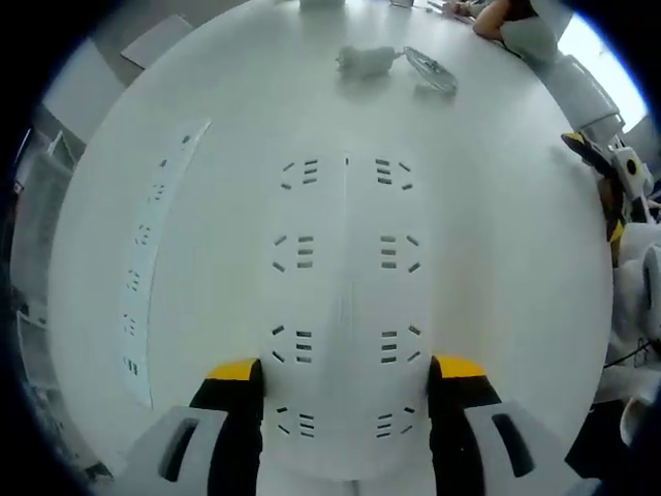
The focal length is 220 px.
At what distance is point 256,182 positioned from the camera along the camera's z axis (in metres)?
0.15

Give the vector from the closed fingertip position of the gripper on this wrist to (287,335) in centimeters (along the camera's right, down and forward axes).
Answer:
(-2.2, -1.4, -2.8)

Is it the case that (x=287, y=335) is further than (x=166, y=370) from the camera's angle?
No

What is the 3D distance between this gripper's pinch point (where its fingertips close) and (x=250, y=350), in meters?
0.06

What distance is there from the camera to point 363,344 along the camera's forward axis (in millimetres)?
95

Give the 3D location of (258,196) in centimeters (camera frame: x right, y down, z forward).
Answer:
(-5.8, -4.4, 14.6)

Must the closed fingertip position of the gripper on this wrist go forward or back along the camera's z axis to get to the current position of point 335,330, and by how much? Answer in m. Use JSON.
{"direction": "back", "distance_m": 0.028}

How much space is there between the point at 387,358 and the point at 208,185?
175 mm

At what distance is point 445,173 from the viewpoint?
16.0 cm

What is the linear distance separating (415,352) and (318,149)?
0.505ft

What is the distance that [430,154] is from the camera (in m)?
0.16

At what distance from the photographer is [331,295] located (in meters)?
0.10

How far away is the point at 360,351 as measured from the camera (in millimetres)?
94

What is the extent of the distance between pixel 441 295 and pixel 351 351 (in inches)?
3.26

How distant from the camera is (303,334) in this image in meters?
0.10

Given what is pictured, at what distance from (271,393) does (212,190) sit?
0.15m

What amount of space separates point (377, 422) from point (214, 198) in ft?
0.61

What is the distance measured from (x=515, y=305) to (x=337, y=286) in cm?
16.1

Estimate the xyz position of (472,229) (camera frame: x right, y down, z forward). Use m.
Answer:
(0.107, -0.022, 0.152)

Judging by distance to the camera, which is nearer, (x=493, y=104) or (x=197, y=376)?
(x=197, y=376)

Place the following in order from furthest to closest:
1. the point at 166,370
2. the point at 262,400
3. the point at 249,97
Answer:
the point at 249,97 → the point at 166,370 → the point at 262,400

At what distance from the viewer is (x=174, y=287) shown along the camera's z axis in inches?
5.20

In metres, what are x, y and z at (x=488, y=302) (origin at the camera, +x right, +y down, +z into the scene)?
(0.117, 0.035, 0.141)

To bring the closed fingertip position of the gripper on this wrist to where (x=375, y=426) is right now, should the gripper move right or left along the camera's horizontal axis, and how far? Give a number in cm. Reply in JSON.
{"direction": "right", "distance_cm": 2.2}

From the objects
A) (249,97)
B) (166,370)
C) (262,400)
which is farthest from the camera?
(249,97)

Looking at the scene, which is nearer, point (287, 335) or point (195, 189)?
point (287, 335)

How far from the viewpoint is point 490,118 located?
0.18 metres
